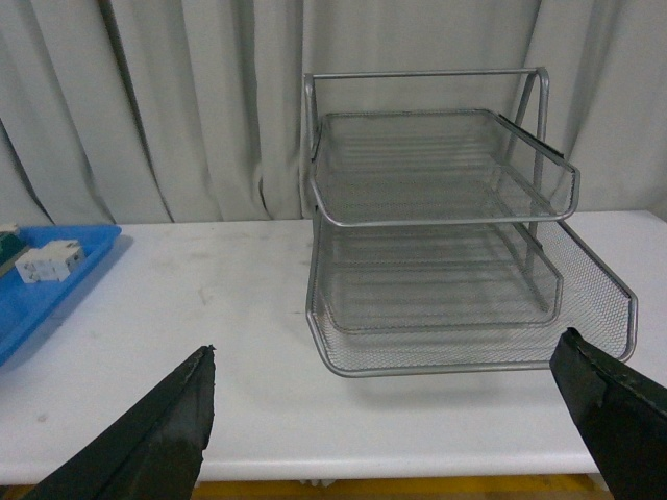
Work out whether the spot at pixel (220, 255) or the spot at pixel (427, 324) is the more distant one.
the spot at pixel (220, 255)
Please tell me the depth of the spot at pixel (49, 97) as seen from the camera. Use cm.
~60.5 centimetres
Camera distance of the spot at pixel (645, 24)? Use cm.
~56.0 centimetres
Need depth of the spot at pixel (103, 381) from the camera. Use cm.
~43.9 centimetres
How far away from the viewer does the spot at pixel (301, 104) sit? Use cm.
~61.8 centimetres
